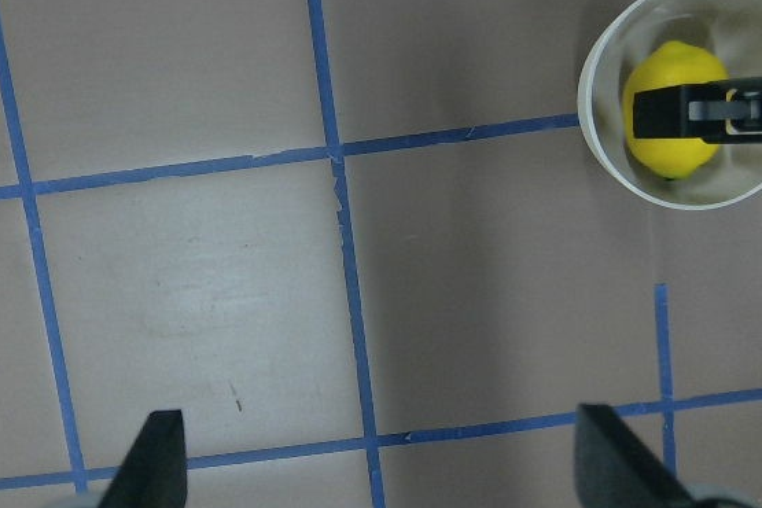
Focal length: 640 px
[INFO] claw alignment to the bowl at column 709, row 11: 0.254 m right; 0.151 m up
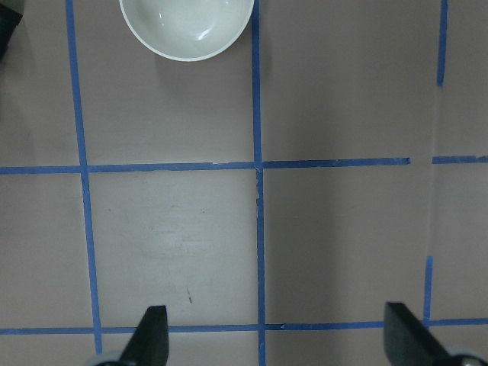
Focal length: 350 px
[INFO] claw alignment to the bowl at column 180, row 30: 0.100 m left; 0.223 m up
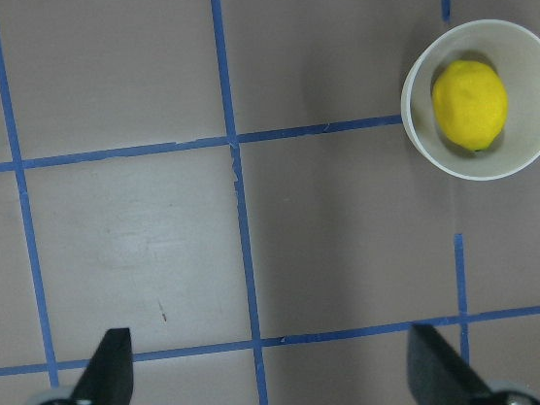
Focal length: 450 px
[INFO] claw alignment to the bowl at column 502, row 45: 0.255 m right; 0.152 m up
